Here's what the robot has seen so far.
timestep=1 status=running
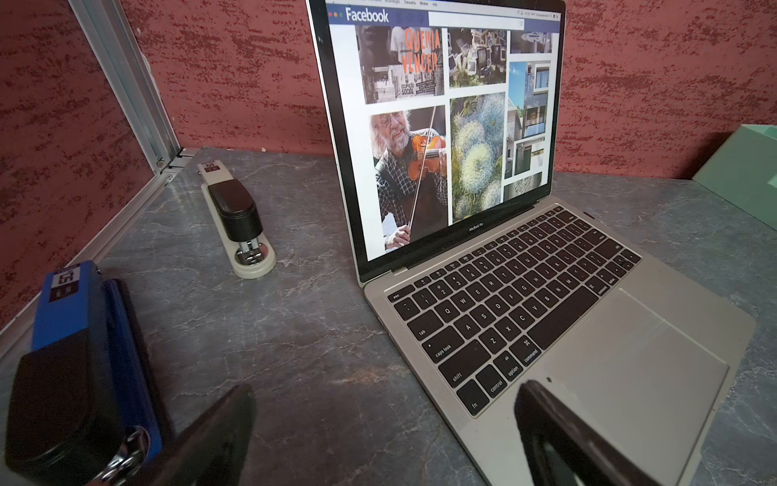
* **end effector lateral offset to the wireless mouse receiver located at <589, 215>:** Right by 26.3 centimetres
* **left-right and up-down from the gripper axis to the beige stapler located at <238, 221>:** Left by 11.5 centimetres, up by 0.5 centimetres
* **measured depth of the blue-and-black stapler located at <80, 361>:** 13.3 centimetres
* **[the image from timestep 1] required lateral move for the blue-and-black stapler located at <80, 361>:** Left
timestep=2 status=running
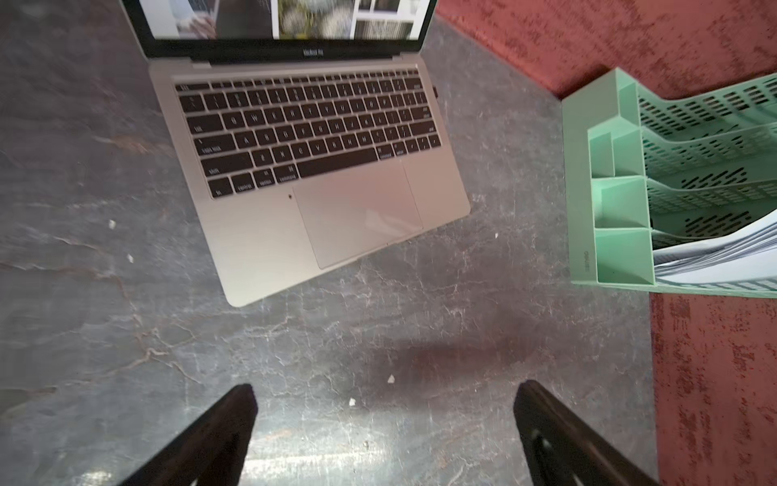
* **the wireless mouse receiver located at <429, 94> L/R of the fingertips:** Right
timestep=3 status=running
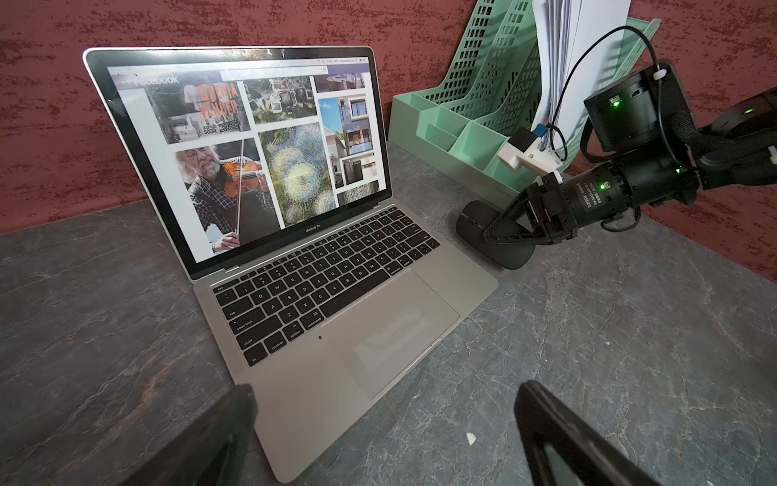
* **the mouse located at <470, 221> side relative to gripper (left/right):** Right
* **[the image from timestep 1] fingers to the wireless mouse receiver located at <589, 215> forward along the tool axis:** 26.6 centimetres
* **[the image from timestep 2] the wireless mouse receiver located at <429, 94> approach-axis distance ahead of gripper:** 35.2 centimetres
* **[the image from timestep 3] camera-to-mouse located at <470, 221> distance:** 40.3 centimetres
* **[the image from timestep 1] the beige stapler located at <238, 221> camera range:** 21.2 centimetres
